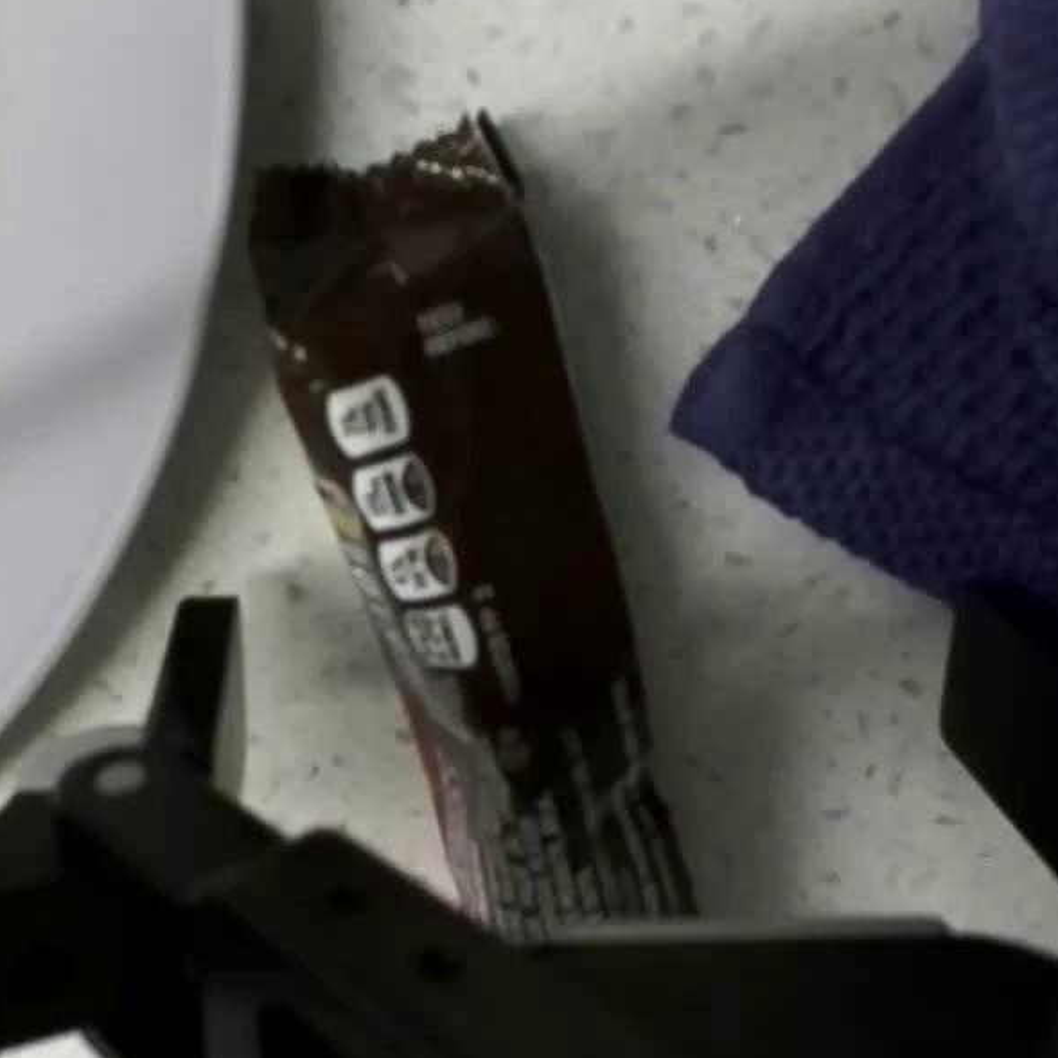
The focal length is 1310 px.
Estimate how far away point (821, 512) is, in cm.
16.1
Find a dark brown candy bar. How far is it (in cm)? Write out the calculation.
Location: (421, 376)
Edges: (354, 573), (601, 511)
Size in the image = sqrt((601 - 354)^2 + (573 - 511)^2) = 255 px
Real size ≈ 2.8 cm
Distance = focal length * real size / size in the image = 1310 * 2.8 / 255 = 14.4 cm
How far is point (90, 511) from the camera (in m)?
0.153
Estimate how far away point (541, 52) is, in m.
0.150
